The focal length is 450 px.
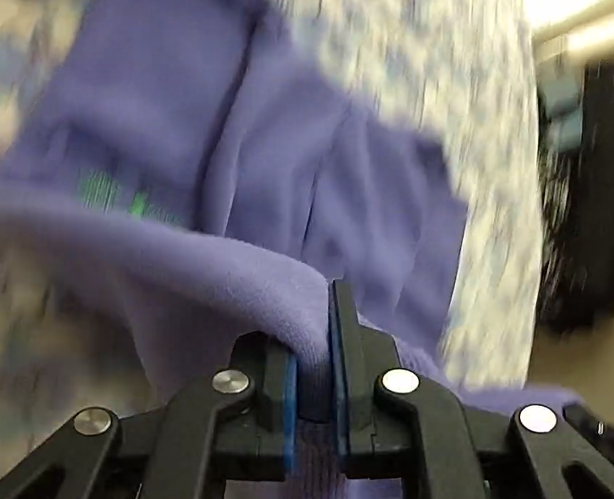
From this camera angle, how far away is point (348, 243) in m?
0.397

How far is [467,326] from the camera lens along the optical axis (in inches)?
22.87

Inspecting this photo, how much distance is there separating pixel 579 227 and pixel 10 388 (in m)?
1.195

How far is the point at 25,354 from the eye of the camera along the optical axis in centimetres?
22.8

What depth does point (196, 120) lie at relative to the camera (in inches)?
12.62

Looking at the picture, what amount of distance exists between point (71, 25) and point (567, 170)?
1.240 metres

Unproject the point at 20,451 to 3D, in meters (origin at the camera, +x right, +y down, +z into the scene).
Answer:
(-0.175, 0.134, 0.214)

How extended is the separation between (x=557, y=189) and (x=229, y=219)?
1.093 m

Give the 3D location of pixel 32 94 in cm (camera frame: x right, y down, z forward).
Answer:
(-18.9, -9.9, 24.8)

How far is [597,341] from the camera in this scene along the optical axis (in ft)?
3.543

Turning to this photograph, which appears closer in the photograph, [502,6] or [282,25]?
[282,25]

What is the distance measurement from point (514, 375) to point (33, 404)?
69.9cm

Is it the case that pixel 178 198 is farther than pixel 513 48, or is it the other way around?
pixel 513 48

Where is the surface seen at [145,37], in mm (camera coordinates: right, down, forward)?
(-127, -161, 299)

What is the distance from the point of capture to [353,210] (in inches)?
16.16

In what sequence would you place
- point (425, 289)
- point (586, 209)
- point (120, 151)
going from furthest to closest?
point (586, 209), point (425, 289), point (120, 151)

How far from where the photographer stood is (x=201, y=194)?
31.3 centimetres

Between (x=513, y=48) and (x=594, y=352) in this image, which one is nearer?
(x=513, y=48)

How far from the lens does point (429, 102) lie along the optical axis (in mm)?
578

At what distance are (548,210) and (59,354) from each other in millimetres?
1193

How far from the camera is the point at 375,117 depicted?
46.6 cm

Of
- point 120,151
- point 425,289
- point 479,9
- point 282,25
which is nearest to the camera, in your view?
point 120,151

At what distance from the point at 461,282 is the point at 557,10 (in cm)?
107.3
